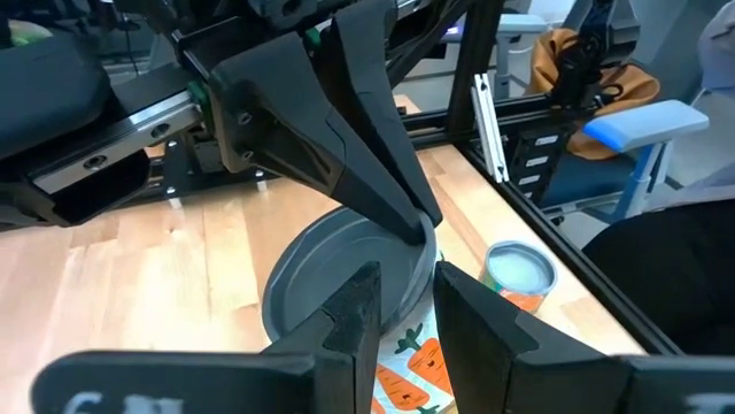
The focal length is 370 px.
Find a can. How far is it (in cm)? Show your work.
Pixel: (519, 271)
Endpoints: (488, 252), (548, 292)
Size in pixels = √((548 − 488)² + (292 − 252)²) = 72 px
Physical size ≈ 6.1 cm
Distance from the camera = focal length × physical size / size in pixels = 370 × 6.1 / 72 = 31.3 cm
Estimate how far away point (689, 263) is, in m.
0.549
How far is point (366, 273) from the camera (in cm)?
9.6
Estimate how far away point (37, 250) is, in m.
0.406
